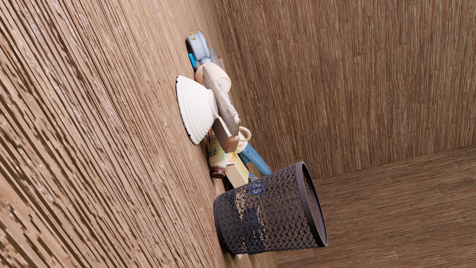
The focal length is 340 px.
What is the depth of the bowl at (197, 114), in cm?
85.1
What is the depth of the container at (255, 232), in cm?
139.7
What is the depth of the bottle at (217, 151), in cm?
98.0
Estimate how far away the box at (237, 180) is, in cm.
123.2
